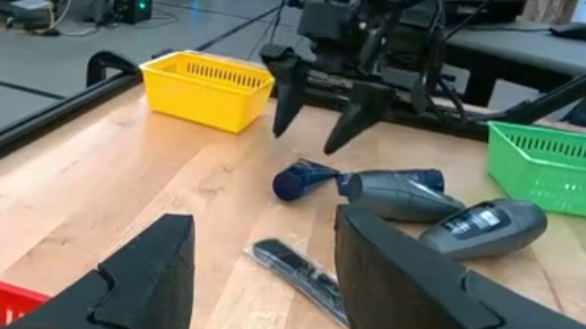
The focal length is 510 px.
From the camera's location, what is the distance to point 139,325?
6.0cm

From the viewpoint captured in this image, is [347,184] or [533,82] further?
[533,82]

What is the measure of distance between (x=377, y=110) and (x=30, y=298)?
370 mm

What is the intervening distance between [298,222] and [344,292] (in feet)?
1.16

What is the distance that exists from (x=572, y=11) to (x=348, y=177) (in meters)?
4.39

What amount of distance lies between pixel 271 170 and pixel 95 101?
255 mm

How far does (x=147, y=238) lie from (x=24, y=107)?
2.55 m

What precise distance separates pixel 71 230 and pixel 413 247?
353mm

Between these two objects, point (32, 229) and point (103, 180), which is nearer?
point (32, 229)

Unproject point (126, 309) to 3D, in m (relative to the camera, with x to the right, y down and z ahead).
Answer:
(-0.020, 0.018, 0.061)

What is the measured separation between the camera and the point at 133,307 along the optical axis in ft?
0.20

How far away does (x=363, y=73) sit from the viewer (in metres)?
0.51

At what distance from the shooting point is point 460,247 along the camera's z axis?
0.43 metres

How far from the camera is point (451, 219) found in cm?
45.5

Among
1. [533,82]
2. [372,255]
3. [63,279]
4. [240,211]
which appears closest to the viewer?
[372,255]

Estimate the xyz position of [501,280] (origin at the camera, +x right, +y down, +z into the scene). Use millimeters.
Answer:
(162, 91, 436)

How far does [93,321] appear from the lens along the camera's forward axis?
0.06 metres

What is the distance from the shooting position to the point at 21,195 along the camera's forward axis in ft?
1.34

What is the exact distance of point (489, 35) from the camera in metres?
1.24

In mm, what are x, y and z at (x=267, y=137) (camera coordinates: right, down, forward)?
(-33, -33, 621)

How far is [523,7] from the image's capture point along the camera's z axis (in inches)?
59.87

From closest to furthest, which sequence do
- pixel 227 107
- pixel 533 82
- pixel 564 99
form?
pixel 227 107 < pixel 564 99 < pixel 533 82

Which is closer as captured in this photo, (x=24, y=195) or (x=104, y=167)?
(x=24, y=195)
